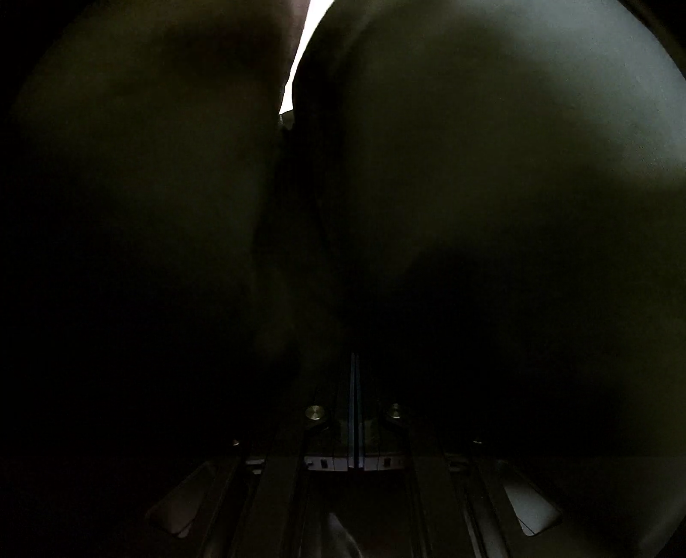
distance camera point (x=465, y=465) ~6 centimeters.
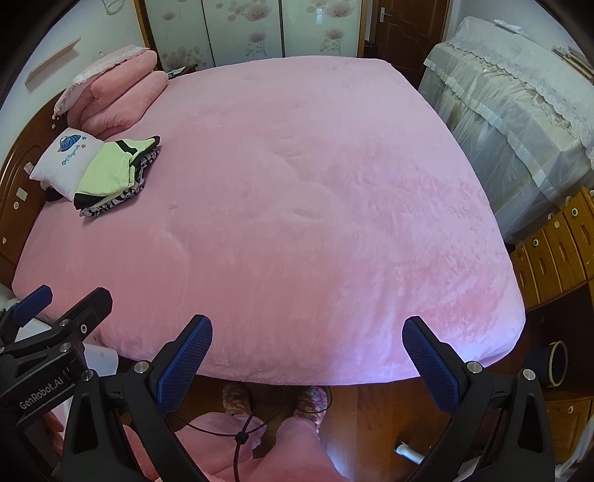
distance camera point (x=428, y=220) ~47 centimeters.
